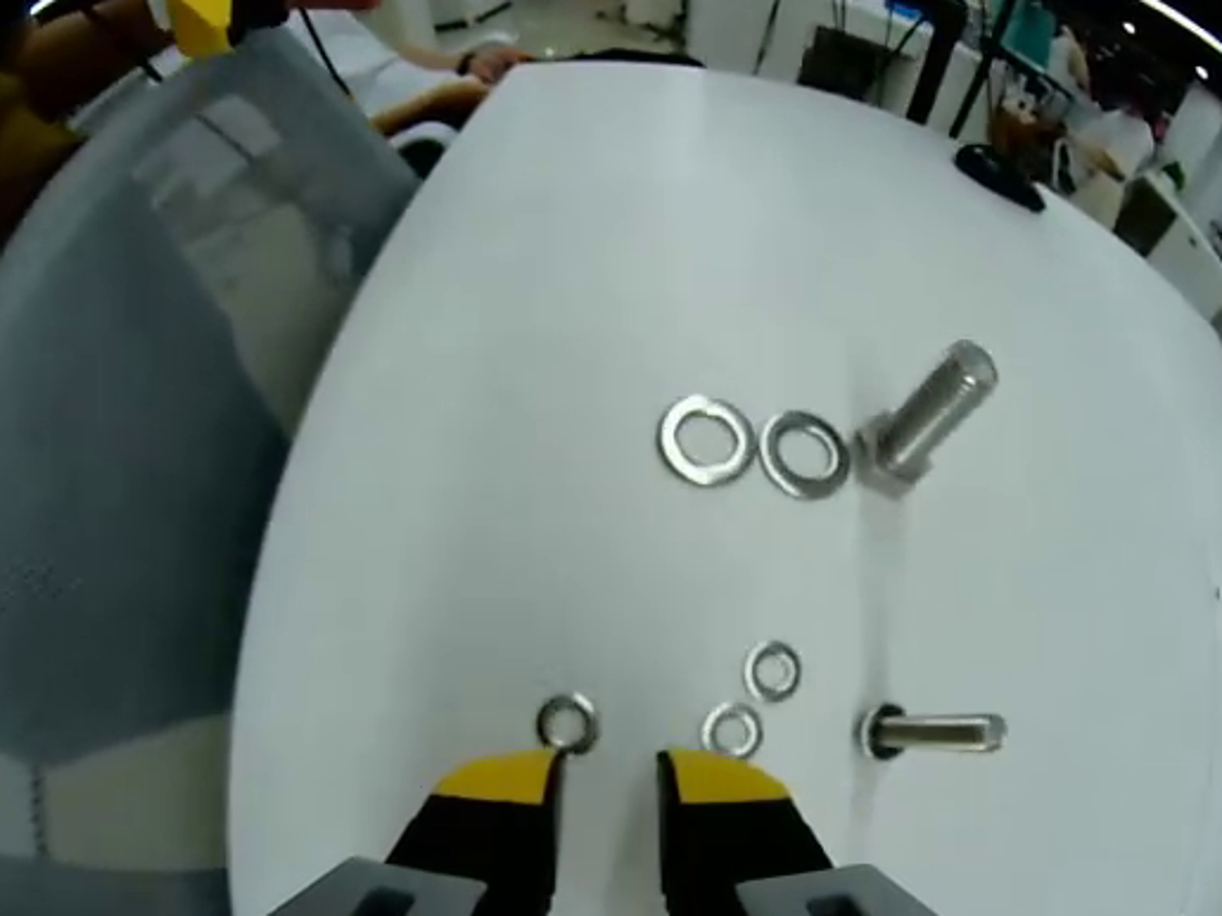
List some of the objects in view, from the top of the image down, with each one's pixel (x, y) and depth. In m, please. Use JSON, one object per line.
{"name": "silver metal washer", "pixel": [791, 421], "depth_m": 0.176}
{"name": "silver metal bolt", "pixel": [898, 447], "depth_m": 0.150}
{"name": "silver metal washer", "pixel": [734, 466], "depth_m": 0.170}
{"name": "silver metal washer", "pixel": [755, 665], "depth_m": 0.147}
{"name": "silver metal washer", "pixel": [556, 705], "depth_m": 0.145}
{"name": "silver metal washer", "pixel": [724, 713], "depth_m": 0.142}
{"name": "silver metal bolt", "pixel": [886, 732], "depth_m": 0.129}

